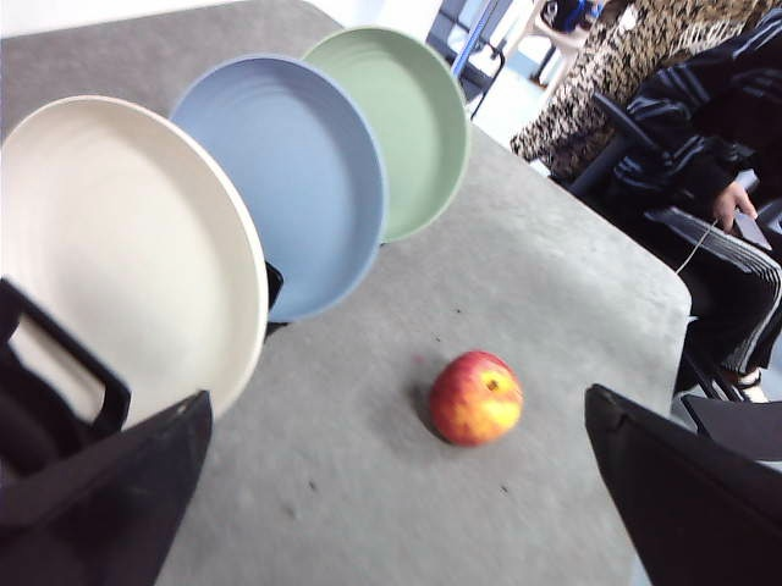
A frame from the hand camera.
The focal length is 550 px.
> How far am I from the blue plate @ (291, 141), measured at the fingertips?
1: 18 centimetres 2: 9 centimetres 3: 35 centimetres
3
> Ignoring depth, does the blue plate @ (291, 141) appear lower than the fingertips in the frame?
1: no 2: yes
1
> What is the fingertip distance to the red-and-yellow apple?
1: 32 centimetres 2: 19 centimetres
1
